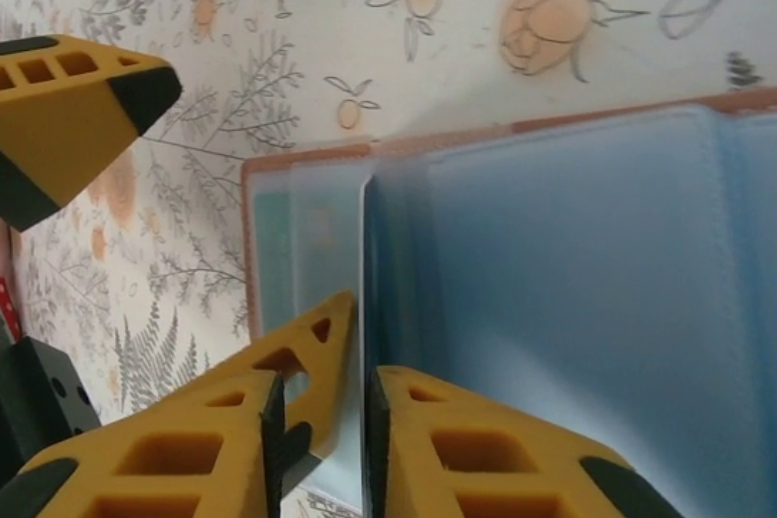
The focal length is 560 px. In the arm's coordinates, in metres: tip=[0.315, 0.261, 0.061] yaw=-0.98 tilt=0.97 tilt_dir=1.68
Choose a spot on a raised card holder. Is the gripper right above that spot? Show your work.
Raised card holder: at (550, 279)
Going straight down, the gripper lands at: (483, 342)
Offset right in the picture: about 0.014 m
Offset up in the picture: about 0.016 m
Picture right, in the arm's axes = (cos(yaw), sin(yaw)) = (cos(-0.98), sin(-0.98)) = (0.557, -0.830)
Picture up, in the arm's axes = (-sin(yaw), cos(yaw)) = (0.830, 0.557)
Move = offset right * picture right + offset up * picture up = 0.014 * (0.557, -0.830) + 0.016 * (0.830, 0.557) = (0.021, -0.003) m
New position = tip + move = (0.315, 0.261) + (0.021, -0.003) = (0.336, 0.258) m
Distance to move = sqrt(0.021^2 + (-0.003)^2) = 0.021 m
Lined up (within 0.02 m)? 0.021 >= 0.02, so no
